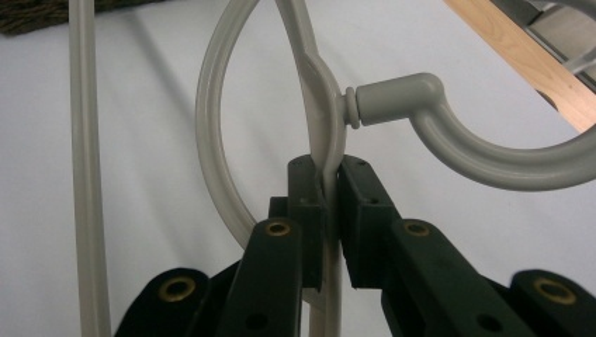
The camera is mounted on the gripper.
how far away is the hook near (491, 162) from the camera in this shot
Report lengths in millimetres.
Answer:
90 mm
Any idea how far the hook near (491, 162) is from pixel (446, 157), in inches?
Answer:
0.5 in
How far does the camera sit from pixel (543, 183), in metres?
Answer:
0.089 m
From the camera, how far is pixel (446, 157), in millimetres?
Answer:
90 mm
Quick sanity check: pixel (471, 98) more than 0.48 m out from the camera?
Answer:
no
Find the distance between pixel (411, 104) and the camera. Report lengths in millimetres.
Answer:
89 mm
